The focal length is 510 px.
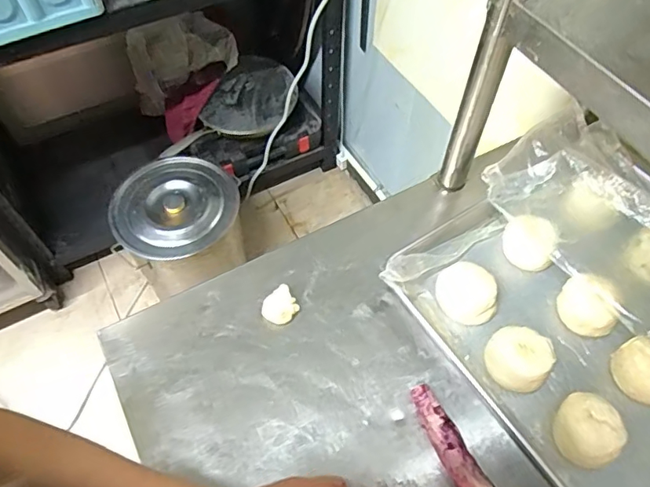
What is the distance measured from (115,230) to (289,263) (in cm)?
78.7

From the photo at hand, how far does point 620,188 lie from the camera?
65.6cm

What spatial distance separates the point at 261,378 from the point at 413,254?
235 mm

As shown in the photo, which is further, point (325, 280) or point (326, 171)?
point (326, 171)

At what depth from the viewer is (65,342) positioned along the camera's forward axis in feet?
5.288

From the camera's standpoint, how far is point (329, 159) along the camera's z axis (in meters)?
1.830

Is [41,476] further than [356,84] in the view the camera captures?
No

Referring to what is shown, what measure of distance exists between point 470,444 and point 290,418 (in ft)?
0.654

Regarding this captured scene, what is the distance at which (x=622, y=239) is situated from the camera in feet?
2.168

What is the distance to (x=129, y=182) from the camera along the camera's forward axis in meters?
1.368

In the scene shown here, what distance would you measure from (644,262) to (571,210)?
0.109 metres

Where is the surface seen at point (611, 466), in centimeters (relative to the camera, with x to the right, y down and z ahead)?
(30.3, 23.6, 54.0)

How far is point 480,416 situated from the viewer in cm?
56.4

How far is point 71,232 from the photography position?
153.1cm

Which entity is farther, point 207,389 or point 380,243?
point 380,243

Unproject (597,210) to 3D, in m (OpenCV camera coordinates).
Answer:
(0.360, -0.043, 0.674)

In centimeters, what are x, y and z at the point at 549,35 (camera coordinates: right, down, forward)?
(21.1, -19.5, 47.8)

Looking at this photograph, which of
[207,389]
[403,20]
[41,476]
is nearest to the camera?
[41,476]

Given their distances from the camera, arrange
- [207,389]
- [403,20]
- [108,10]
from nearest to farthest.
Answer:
[207,389] < [108,10] < [403,20]

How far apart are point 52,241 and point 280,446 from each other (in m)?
1.241

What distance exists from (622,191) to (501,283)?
19.5cm

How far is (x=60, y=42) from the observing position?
1.076 meters

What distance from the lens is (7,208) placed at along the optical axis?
1.380 m
